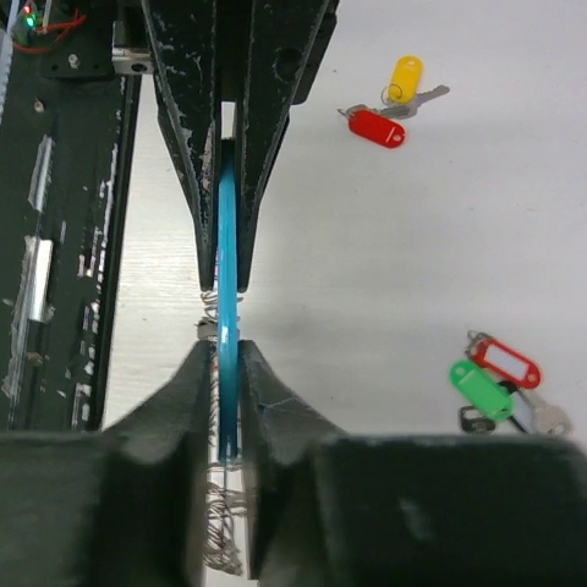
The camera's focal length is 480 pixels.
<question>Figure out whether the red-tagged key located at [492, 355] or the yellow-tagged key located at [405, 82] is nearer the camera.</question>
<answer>The red-tagged key</answer>
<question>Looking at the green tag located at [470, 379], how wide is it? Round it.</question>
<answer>2 cm</answer>
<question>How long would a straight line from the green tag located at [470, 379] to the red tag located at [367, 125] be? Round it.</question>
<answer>22 cm</answer>
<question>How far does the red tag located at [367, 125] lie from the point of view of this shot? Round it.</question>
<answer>40 cm</answer>
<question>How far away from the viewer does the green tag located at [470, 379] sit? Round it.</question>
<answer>34 cm</answer>
